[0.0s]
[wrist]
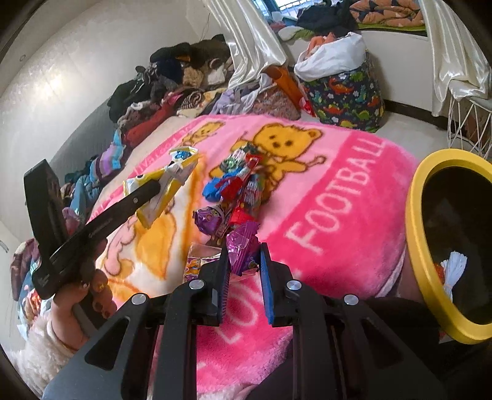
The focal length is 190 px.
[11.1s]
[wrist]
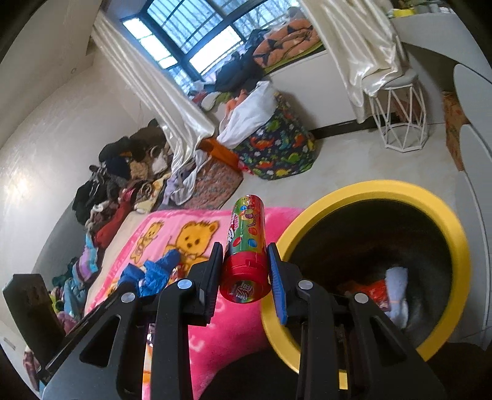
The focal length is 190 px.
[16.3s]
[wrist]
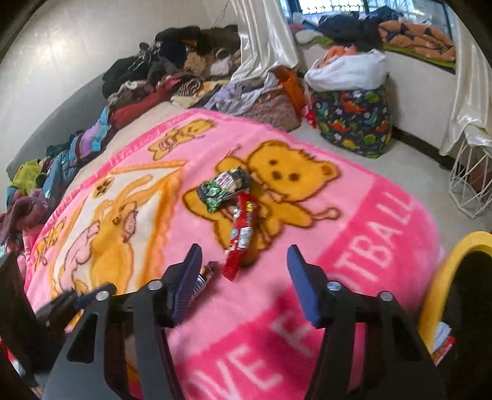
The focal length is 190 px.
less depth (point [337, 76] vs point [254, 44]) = Point [337, 76]
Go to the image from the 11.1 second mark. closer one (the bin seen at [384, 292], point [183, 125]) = The bin seen at [384, 292]
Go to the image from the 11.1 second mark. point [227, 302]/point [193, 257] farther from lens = Point [193, 257]
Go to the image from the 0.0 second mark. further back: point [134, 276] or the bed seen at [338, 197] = Point [134, 276]
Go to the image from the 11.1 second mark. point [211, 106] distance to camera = 159.9cm
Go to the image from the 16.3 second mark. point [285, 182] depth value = 26.7cm
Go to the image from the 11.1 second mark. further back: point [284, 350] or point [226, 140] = Point [226, 140]
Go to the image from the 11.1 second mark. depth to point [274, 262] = 10.0cm
